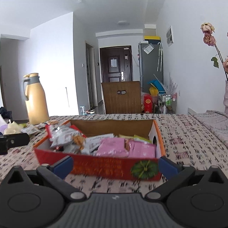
<question>Along the viewing direction, how far away is the yellow thermos jug @ (35, 100)?</question>
<answer>0.67 m</answer>
<question>distance from camera to pixel (105, 25)?</question>
<answer>3.47 m</answer>
<question>I'd like to know how much farther pixel (43, 51) is than pixel (145, 172) from where the camera is.</question>
<answer>2.40 m</answer>
<question>Camera distance of pixel (159, 49)?</question>
<answer>2.76 m</answer>
<question>What's the z-distance of pixel (113, 80) from the camera?</question>
<answer>4.88 m</answer>
<question>How far away does pixel (62, 52) sit from the point where this was shot?</question>
<answer>2.62 m</answer>
<question>Estimate the distance from the camera to pixel (44, 85).</question>
<answer>2.89 m</answer>
